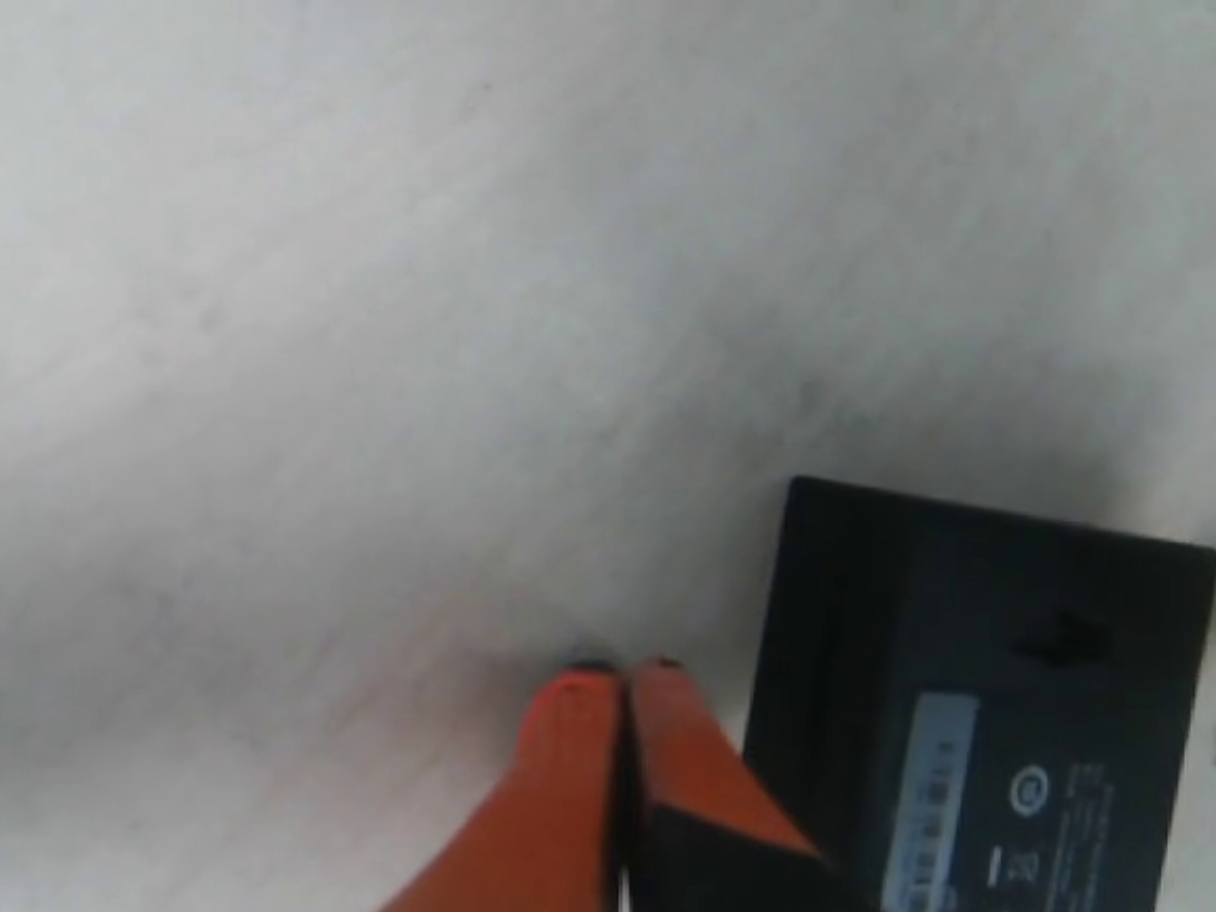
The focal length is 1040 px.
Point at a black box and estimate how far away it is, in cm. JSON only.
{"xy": [978, 680], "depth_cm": 11.7}
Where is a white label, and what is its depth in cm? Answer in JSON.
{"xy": [944, 716], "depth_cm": 11.6}
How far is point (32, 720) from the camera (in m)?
0.100
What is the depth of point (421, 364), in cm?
11.2
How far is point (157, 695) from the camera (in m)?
0.105
